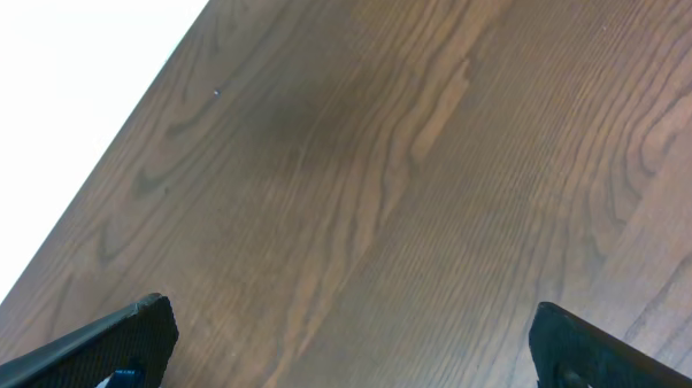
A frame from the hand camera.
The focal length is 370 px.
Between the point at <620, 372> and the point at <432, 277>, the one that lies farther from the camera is the point at <432, 277>.
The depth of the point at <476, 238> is 344 mm.
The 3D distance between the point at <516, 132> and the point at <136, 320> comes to 356 mm.
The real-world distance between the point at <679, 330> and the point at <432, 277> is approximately 193 mm.
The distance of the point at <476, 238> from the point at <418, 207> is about 60 mm.
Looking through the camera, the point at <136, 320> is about 80 mm away.
